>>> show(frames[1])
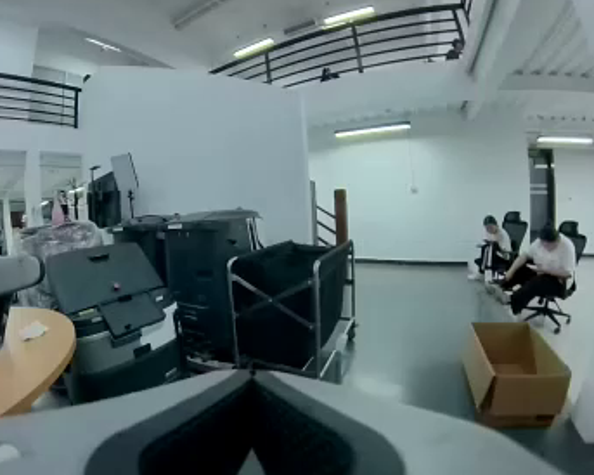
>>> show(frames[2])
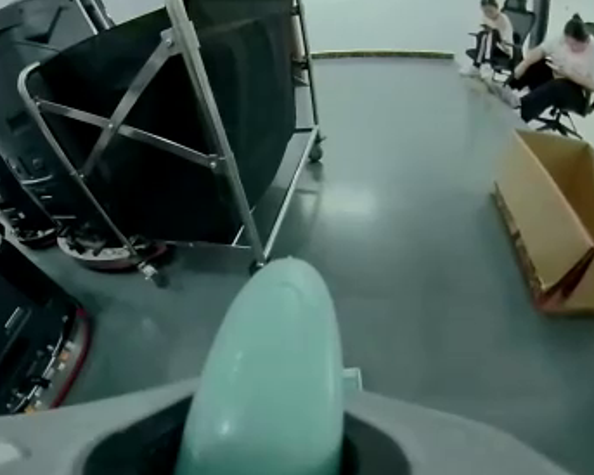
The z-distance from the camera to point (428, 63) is nine feet.
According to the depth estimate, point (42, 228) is three feet from the camera.
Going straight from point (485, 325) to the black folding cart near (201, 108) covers three feet.
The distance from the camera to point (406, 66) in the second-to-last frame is ten feet.
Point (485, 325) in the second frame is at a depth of two feet.
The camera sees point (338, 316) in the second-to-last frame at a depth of six feet.
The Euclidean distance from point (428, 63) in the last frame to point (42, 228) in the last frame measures thirteen feet.
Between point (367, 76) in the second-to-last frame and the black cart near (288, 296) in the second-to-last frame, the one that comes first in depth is the black cart near (288, 296) in the second-to-last frame.
